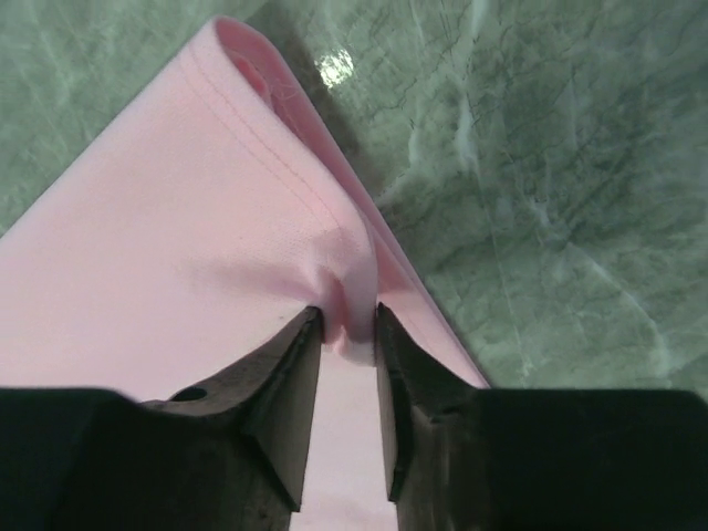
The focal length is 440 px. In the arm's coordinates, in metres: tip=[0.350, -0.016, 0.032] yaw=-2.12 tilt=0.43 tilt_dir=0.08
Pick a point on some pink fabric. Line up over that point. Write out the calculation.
Pink fabric: at (215, 215)
Where the gripper would land: (351, 309)
Offset right in the picture ≈ -0.051 m
Offset up in the picture ≈ 0.028 m
Picture right, in the arm's axes = (cos(yaw), sin(yaw)) = (cos(-2.12), sin(-2.12)) = (-0.522, -0.853)
Picture up, in the arm's axes = (-sin(yaw), cos(yaw)) = (0.853, -0.522)
Move = offset right × picture right + offset up × picture up = -0.051 × (-0.522, -0.853) + 0.028 × (0.853, -0.522) = (0.051, 0.029) m
Goal = tip + move = (0.350, -0.016) + (0.051, 0.029) = (0.401, 0.013) m
Length of the move = √(0.051² + 0.029²) = 0.059 m
Lined up already (within 0.02 m)? 0.059 ≥ 0.02, so no
